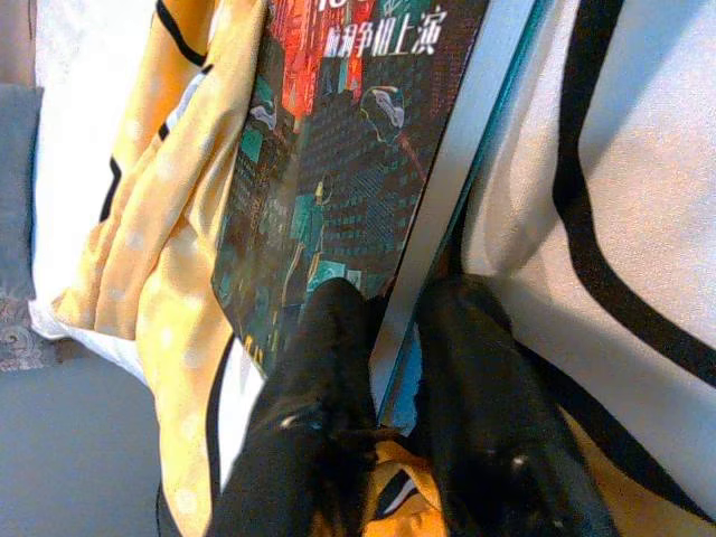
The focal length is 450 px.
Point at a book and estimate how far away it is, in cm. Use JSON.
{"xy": [376, 92], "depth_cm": 10.6}
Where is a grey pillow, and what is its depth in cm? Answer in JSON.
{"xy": [20, 101], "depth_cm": 83.1}
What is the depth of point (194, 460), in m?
0.20
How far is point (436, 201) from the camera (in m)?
0.09
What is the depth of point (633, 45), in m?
0.07
